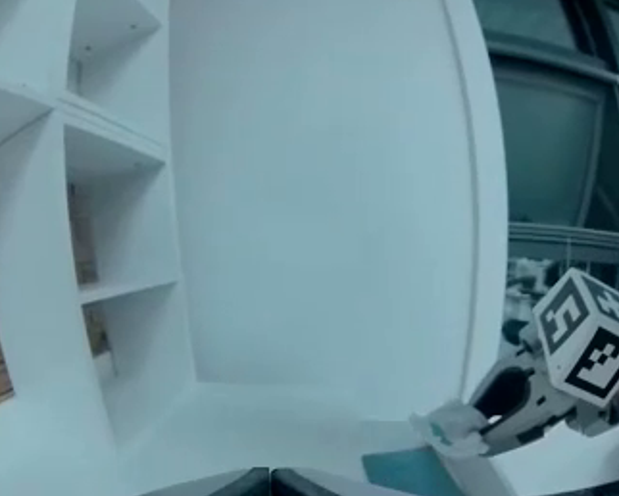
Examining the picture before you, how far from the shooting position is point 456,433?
239 mm

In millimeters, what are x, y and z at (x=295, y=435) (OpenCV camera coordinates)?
(-15, 293, 395)

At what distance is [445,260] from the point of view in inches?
32.87

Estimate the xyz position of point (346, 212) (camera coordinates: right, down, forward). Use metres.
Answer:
(0.105, -0.100, 0.842)

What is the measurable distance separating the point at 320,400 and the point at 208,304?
19.91 inches

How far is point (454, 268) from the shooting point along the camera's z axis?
2.735 feet

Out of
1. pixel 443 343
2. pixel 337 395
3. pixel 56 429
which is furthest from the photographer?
pixel 443 343

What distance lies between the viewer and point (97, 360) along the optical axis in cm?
53.8

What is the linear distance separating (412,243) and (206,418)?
698 millimetres

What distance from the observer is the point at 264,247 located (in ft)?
2.787

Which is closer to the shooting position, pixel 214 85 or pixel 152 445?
pixel 152 445

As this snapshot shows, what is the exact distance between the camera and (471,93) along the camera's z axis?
2.753ft

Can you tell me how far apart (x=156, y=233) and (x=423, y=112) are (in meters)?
0.787

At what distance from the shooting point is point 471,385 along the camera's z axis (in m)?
0.826

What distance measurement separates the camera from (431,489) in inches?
14.64

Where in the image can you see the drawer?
(489, 487)

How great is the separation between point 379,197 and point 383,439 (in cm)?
62.1

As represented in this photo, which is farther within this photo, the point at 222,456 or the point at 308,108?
the point at 308,108
